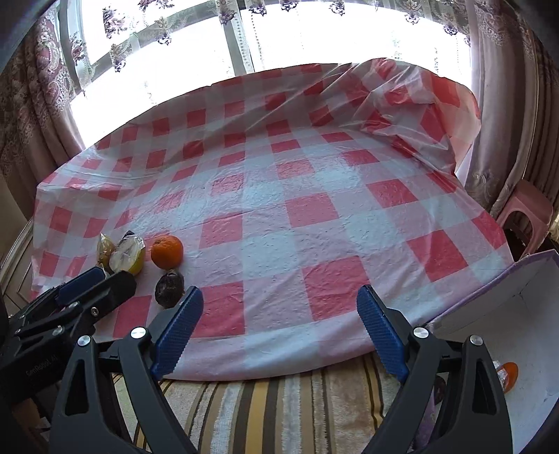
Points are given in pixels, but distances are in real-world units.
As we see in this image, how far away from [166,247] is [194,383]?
14.4 cm

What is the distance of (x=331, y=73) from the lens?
44.4cm

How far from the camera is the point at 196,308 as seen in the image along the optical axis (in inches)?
4.00

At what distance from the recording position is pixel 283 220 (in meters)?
0.251

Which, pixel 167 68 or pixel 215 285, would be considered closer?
pixel 215 285

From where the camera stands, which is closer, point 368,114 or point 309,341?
point 309,341

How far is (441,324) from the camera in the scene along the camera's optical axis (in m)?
0.124

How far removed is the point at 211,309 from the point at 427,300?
0.193 meters

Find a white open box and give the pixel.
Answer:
[517, 314]

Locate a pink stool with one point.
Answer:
(523,209)

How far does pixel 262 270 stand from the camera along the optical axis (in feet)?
0.675

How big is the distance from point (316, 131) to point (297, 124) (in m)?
0.068

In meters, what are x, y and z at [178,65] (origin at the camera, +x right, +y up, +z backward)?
(-0.339, 0.547, -0.487)

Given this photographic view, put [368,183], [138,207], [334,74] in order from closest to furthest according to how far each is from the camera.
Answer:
[368,183] → [138,207] → [334,74]

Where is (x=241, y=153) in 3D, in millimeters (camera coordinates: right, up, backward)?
(-85, 167, -433)

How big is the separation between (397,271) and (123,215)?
1.564ft

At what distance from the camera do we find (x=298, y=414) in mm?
106

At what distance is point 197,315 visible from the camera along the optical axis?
10.1 centimetres

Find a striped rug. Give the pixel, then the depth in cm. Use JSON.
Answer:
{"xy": [279, 401], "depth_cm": 11.8}

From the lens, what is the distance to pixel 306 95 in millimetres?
465
